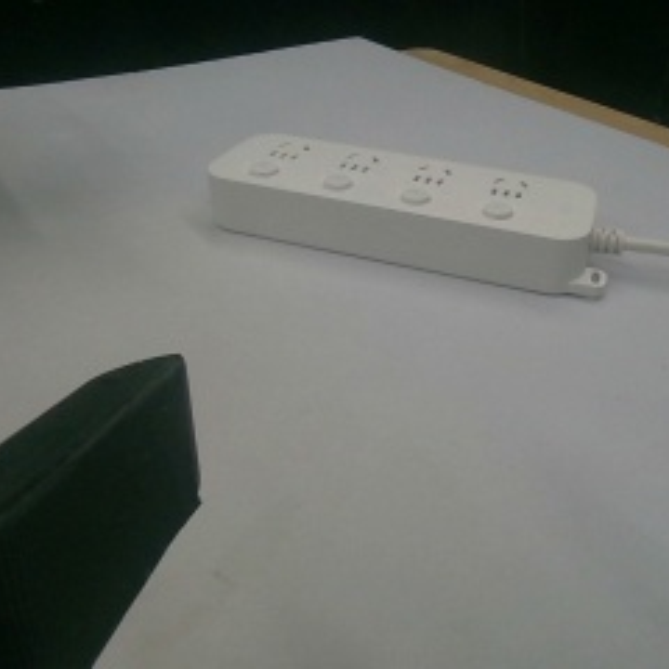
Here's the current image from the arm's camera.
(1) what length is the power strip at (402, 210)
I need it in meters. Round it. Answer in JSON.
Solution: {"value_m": 0.19}
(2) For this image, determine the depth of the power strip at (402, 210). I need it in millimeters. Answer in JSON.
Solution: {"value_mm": 293}
